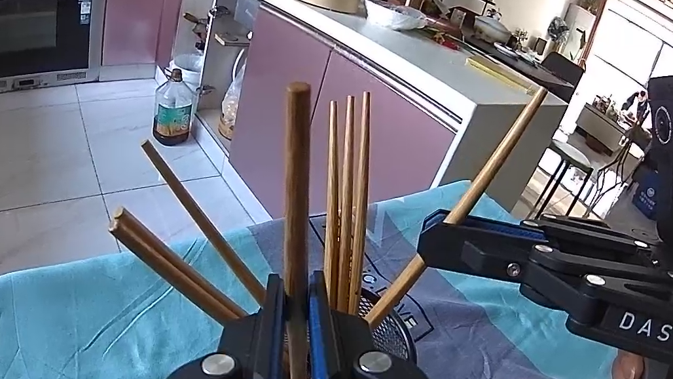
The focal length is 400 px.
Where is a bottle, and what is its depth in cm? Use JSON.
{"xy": [174, 100], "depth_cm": 166.7}
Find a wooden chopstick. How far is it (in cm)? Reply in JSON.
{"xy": [126, 227], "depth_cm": 10.6}
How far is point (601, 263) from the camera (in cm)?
11.3
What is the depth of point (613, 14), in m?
4.168
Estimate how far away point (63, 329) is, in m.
0.247
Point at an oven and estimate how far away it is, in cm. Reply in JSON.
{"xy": [32, 8], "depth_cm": 162.5}
